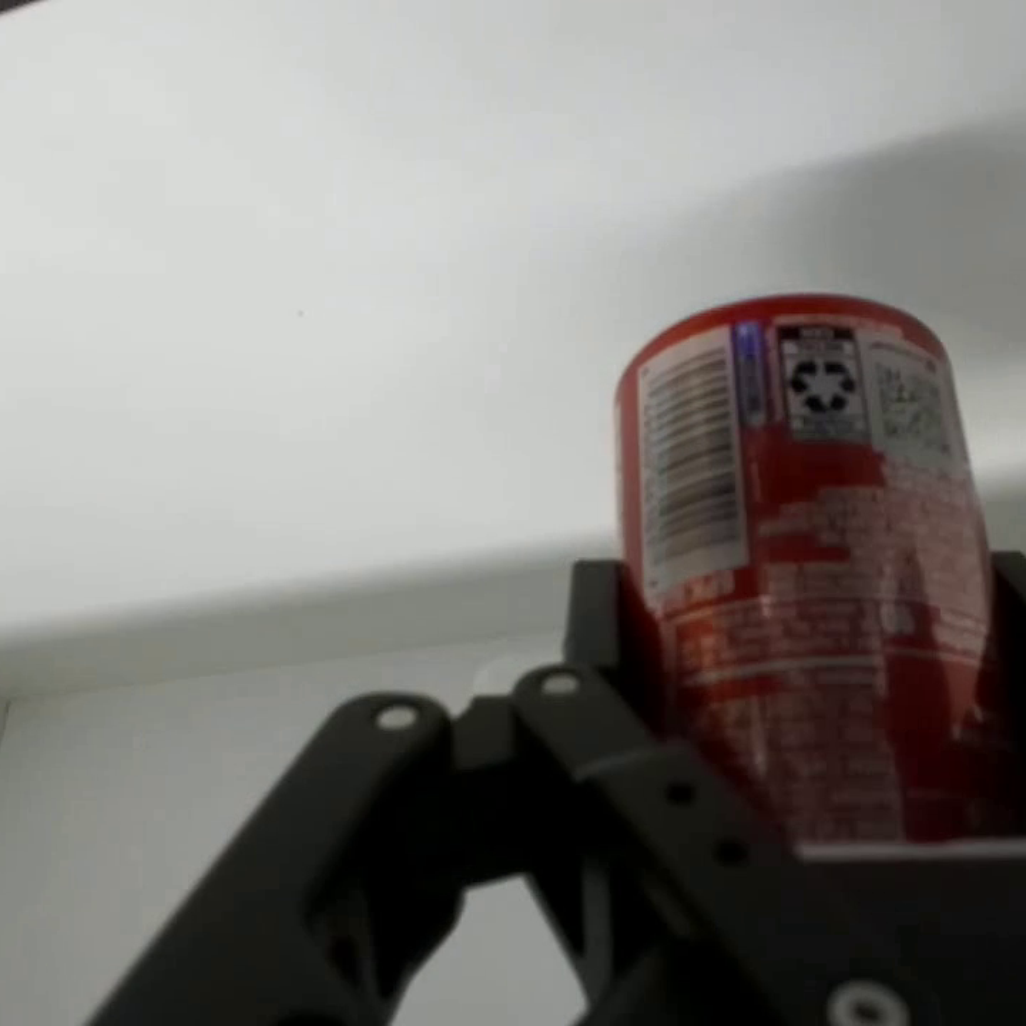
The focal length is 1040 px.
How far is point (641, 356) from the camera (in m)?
0.164
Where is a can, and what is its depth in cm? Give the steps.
Position in the image: (798, 496)
Opposite edges: (639, 614), (988, 548)
Apparent size = √((988 - 639)² + (614 - 548)²) = 355 px
True size ≈ 5.0 cm
Distance = focal length × true size / apparent size = 1040 × 5.0 / 355 = 14.6 cm
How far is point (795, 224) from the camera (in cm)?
22.9
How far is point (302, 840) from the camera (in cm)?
9.5
